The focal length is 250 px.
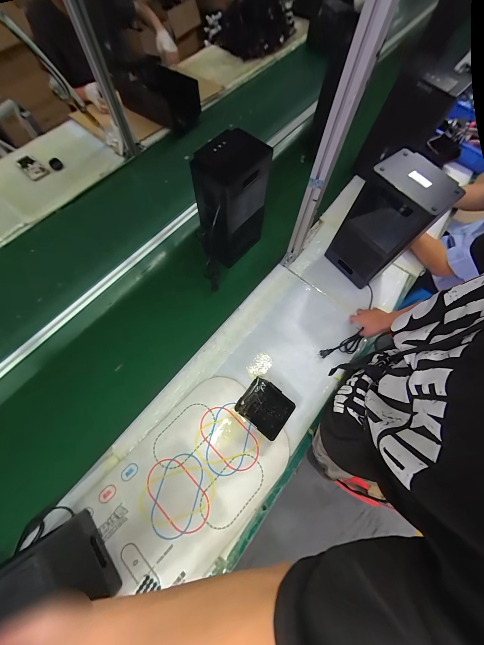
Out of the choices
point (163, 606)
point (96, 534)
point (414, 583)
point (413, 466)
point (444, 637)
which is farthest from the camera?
point (96, 534)

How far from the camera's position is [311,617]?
0.21m

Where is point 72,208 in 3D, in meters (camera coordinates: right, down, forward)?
(-0.693, -0.468, 1.007)

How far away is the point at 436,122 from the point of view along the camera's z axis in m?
0.86

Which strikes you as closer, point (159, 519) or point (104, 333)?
point (159, 519)

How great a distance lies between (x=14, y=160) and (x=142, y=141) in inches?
20.93

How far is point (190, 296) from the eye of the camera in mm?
968

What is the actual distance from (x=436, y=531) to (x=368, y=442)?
231mm

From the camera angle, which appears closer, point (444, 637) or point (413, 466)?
point (444, 637)

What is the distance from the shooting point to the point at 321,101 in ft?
3.48

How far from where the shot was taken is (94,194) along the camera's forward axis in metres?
1.01

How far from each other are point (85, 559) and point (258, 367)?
591 mm

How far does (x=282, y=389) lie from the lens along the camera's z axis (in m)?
0.75

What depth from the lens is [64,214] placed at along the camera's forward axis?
1.01m

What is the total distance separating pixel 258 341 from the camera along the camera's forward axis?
2.626 feet

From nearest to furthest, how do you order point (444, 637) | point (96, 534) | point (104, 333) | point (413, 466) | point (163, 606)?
point (444, 637) < point (413, 466) < point (163, 606) < point (96, 534) < point (104, 333)

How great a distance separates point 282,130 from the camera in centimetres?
118.2

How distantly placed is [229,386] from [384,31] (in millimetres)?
802

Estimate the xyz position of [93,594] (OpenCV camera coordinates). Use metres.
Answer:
(-0.326, 0.598, 0.540)

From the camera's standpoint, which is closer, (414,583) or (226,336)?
(414,583)

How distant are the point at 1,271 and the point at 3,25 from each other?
734 millimetres

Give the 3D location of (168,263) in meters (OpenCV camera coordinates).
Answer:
(-0.260, -0.209, 0.872)

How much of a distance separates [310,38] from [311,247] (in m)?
1.57
